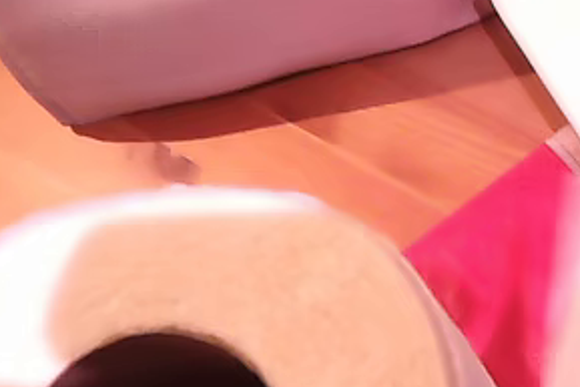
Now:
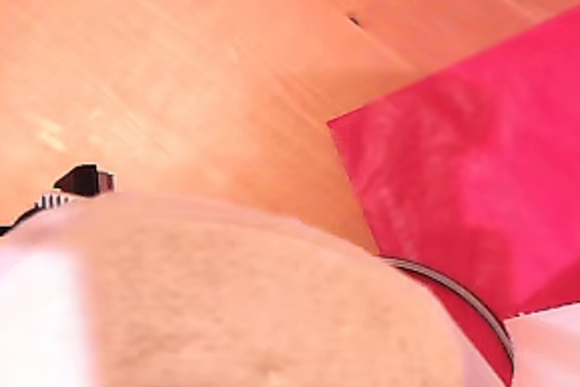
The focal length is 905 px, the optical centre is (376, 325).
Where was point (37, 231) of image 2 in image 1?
moved
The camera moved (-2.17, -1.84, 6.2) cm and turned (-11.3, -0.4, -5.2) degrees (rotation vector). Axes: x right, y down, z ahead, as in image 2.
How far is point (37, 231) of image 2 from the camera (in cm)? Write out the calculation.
Same point in image 1: it moved, so can't triangulate
Depth by eye ≈ 14.1 cm
